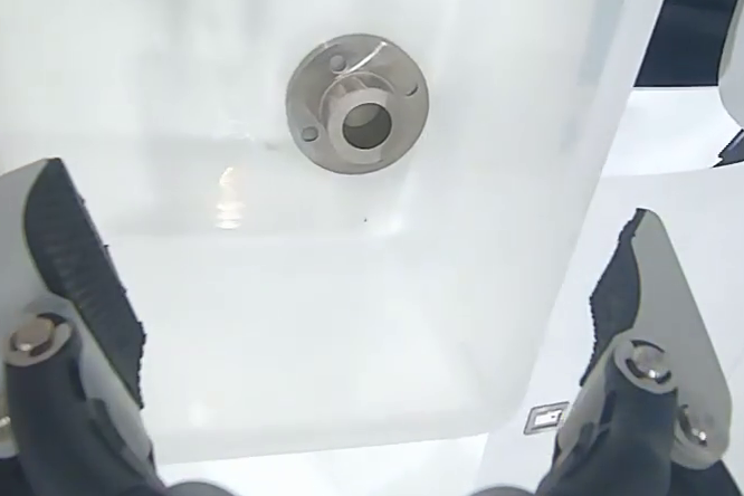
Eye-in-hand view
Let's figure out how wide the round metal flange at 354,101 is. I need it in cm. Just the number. 5.4
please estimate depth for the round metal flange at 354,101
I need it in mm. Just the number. 190
